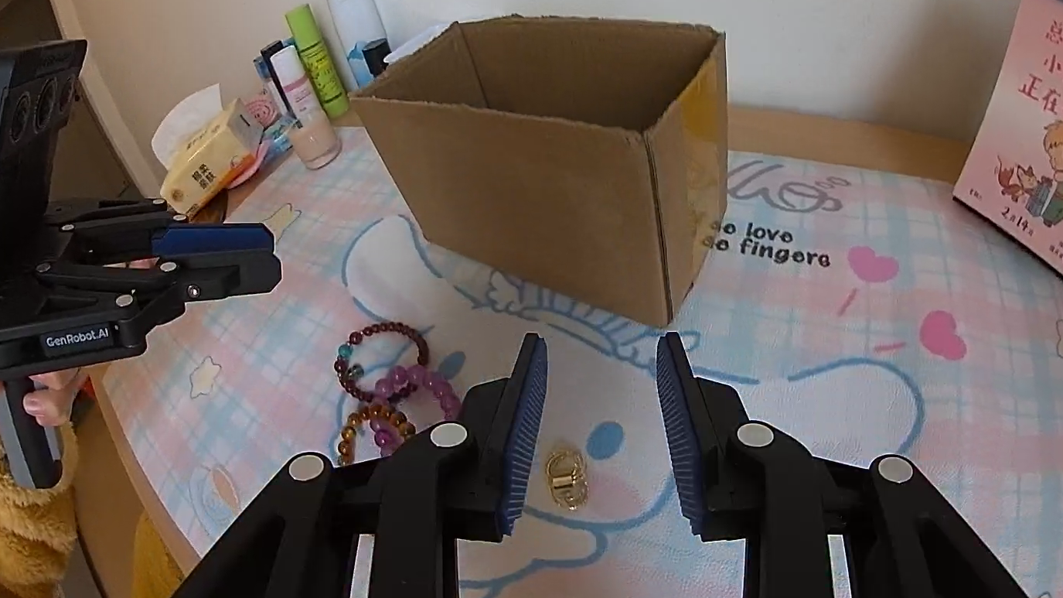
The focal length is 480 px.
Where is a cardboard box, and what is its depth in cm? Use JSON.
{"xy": [561, 152], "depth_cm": 17.1}
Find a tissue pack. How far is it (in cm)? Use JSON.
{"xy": [222, 148], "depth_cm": 39.6}
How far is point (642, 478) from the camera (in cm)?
17.9
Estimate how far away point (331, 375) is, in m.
0.236
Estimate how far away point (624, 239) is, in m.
0.190
